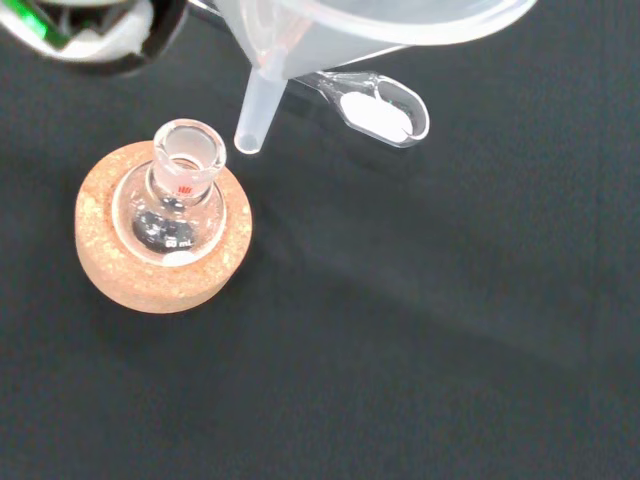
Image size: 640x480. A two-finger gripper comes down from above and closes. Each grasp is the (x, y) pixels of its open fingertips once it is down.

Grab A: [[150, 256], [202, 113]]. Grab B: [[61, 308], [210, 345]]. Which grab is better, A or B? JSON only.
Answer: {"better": "A", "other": "slips"}

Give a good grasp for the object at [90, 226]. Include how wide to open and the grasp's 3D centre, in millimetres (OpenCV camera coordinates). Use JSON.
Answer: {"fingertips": [[93, 155], [257, 206]], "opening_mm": 69, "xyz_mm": [-60, -24, 253]}

